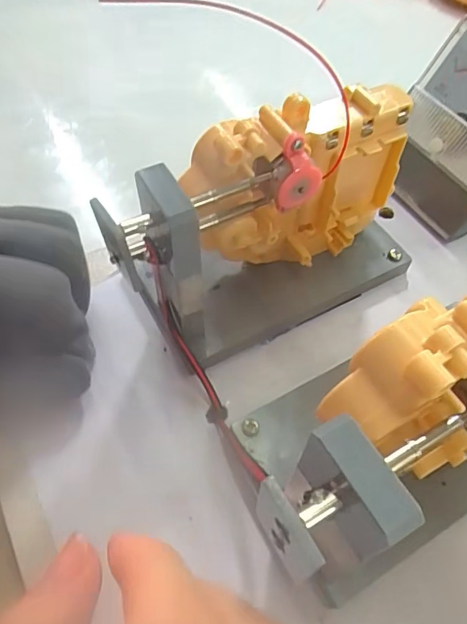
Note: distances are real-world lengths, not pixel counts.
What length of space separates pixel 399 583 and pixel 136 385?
12.2 cm

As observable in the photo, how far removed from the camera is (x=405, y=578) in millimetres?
166

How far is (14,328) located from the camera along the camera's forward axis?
0.603ft

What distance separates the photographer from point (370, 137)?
187 millimetres

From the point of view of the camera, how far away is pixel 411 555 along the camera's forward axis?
0.169 m

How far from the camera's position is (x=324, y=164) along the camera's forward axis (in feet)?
0.612

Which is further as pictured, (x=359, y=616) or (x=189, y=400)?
(x=189, y=400)

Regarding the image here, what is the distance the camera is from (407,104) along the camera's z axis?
186 mm

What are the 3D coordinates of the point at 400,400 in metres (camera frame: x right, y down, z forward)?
(0.044, 0.023, 0.127)

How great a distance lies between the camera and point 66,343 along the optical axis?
0.621 ft

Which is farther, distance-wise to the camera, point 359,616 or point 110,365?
point 110,365

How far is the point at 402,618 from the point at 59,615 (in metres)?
0.113

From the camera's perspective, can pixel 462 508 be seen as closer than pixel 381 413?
No

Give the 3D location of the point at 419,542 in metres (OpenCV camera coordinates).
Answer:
(0.065, 0.081, 0.171)

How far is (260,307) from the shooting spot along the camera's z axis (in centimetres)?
21.8

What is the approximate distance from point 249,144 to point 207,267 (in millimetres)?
77

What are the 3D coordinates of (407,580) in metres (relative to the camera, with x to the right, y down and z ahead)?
(0.060, 0.092, 0.166)

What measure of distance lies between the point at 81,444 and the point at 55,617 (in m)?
0.085

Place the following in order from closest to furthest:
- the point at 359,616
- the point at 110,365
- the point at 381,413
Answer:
the point at 381,413 < the point at 359,616 < the point at 110,365

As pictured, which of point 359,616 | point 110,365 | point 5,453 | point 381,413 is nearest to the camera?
point 381,413

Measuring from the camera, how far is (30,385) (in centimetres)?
19.0

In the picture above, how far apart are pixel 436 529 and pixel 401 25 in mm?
568

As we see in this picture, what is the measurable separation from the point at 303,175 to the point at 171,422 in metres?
0.109
